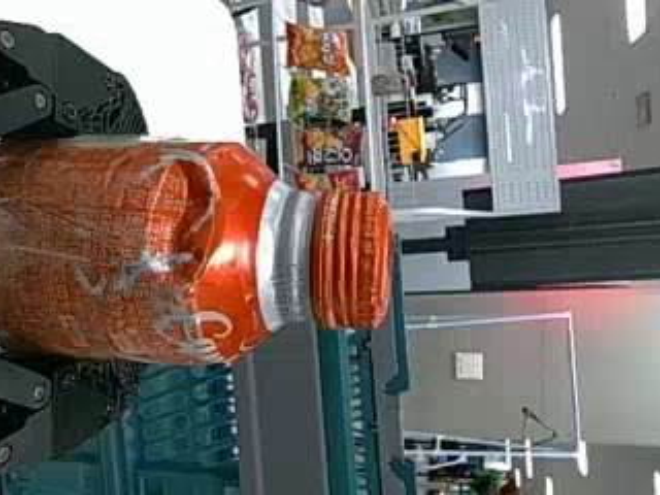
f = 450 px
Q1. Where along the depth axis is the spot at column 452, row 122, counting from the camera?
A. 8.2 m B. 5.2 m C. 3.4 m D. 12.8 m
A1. A

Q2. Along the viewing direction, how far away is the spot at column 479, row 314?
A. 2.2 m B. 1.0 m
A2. A

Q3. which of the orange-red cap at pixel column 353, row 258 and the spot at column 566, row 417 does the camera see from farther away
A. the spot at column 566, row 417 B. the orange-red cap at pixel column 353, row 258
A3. A

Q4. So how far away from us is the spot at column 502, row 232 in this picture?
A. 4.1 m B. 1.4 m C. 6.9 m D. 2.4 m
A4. B

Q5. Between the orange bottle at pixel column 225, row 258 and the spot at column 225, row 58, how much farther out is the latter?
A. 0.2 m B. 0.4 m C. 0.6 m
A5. C

